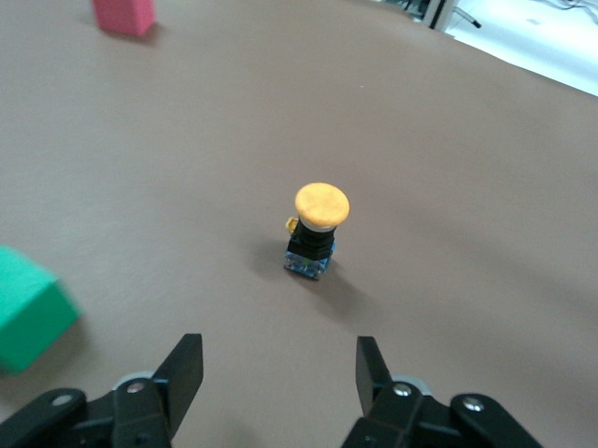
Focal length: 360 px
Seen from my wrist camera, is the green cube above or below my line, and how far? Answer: up 0.8 cm
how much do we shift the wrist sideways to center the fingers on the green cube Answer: left 14.5 cm
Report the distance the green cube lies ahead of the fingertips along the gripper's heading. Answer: 4.8 cm
